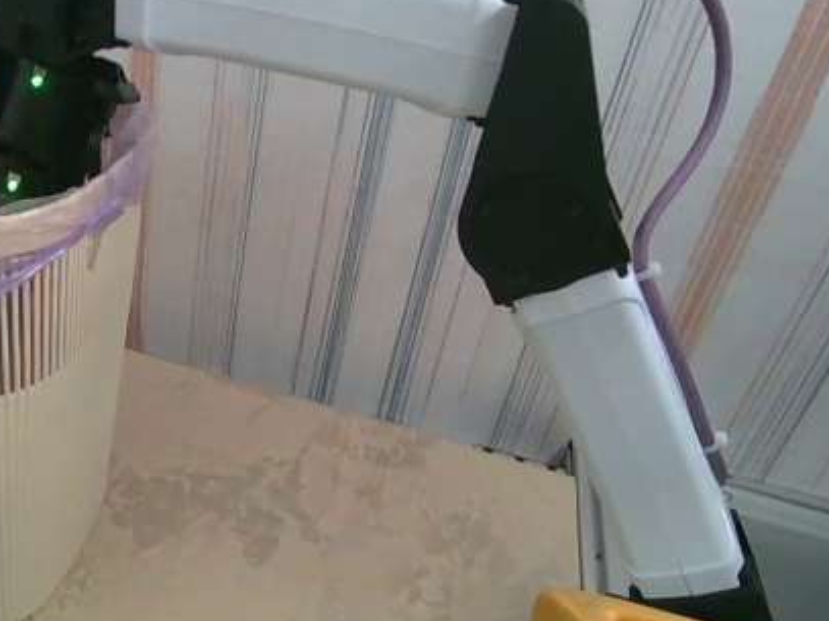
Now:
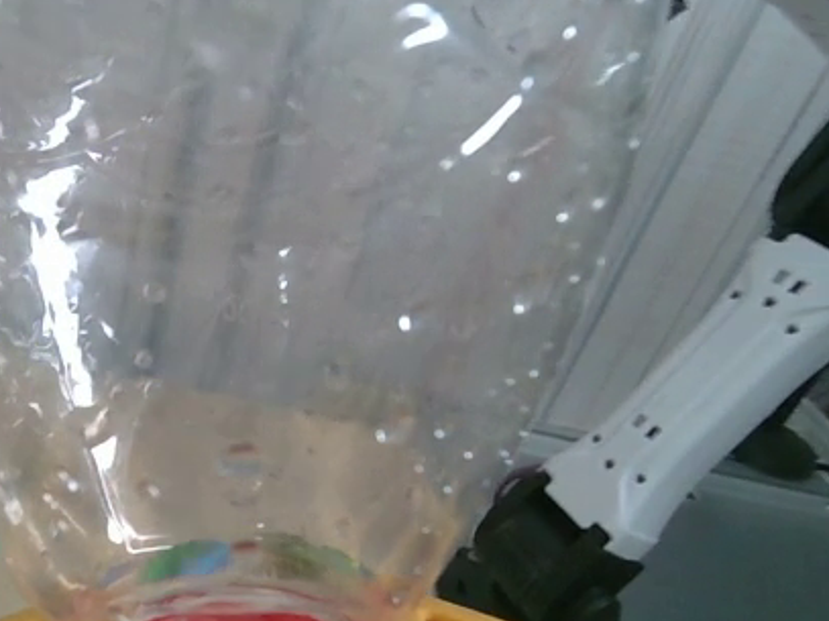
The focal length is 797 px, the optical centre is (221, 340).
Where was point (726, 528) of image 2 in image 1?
out of view
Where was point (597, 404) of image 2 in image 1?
out of view
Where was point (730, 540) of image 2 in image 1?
out of view
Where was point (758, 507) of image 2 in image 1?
out of view
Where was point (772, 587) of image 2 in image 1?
out of view
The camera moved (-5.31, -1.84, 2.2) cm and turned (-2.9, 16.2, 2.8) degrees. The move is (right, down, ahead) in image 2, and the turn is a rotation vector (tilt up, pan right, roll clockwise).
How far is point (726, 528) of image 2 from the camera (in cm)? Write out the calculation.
Same point in image 1: out of view, so can't triangulate
Depth by eye ~ 75.1 cm
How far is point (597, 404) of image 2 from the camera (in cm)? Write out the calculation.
Same point in image 1: out of view, so can't triangulate
Depth by eye ~ 80.7 cm
